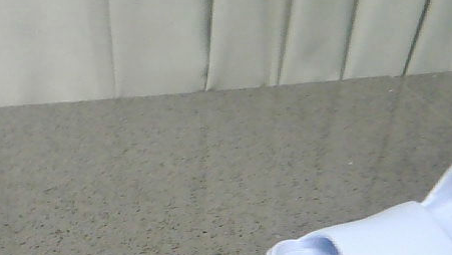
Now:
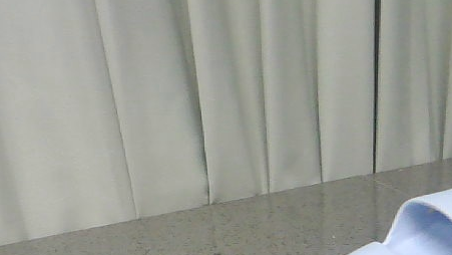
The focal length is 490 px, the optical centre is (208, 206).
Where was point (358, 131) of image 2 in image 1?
[399, 20]
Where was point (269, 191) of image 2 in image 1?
[278, 82]
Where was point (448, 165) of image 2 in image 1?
out of view
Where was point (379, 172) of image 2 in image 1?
[410, 75]
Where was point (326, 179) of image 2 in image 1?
[347, 75]
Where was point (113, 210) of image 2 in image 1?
[87, 85]
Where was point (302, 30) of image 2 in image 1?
out of view
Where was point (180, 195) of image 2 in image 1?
[171, 76]
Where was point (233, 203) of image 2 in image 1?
[232, 93]
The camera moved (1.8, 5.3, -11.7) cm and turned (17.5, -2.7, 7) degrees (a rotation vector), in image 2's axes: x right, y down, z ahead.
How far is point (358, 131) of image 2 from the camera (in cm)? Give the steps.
In image 1: (399, 20)
Lens distortion: small
Corrected for the turn = (399, 20) rotated by (-17.5, 2.7, -7) degrees = (397, 154)
Parallax in x = 397 - 358 = 39 px
Pixels from centre = 397 - 208 = 189 px
Depth = (focal length · move right - pixels from centre · move ahead) / parallax = (490 · 1.8 - 189 · (-11.7)) / 39 = (882 - (-2211.3)) / 39 = 3093.3 / 39 = 79.3 cm
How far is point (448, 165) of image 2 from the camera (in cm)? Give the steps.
In image 1: out of view, so can't triangulate
Depth ≈ 82.8 cm
